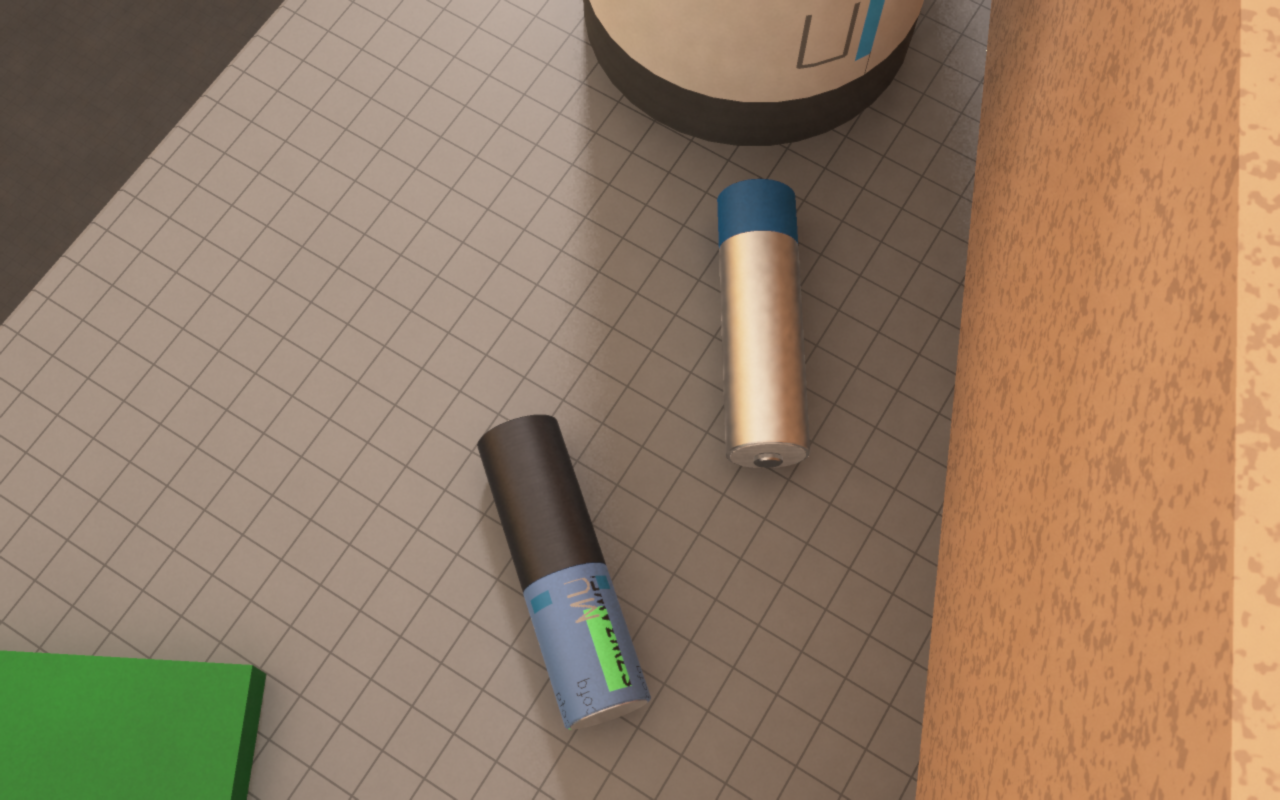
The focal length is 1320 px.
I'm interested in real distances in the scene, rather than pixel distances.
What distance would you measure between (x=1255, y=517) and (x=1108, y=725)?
3.1cm

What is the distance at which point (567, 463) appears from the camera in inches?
8.63

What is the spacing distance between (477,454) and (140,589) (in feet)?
0.199

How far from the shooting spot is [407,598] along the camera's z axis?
0.222 meters

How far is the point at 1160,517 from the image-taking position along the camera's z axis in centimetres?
11.9

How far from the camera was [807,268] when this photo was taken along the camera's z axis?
244 mm

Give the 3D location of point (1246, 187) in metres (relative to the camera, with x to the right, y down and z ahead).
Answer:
(0.052, -0.018, 0.113)

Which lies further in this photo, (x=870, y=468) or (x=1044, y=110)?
(x=870, y=468)

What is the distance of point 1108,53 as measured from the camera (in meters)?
0.165

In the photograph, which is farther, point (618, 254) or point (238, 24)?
point (238, 24)

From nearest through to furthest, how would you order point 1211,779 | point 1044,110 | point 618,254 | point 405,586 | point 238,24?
point 1211,779 → point 1044,110 → point 405,586 → point 618,254 → point 238,24

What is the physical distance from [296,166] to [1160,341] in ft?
0.572

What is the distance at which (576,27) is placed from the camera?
0.263 meters

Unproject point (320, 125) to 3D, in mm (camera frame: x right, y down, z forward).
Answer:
(-62, -53, 255)

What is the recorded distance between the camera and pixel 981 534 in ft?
0.635

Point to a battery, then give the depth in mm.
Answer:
(562, 572), 209 mm

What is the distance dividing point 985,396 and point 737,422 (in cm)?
4.1

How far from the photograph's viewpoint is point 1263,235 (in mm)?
112
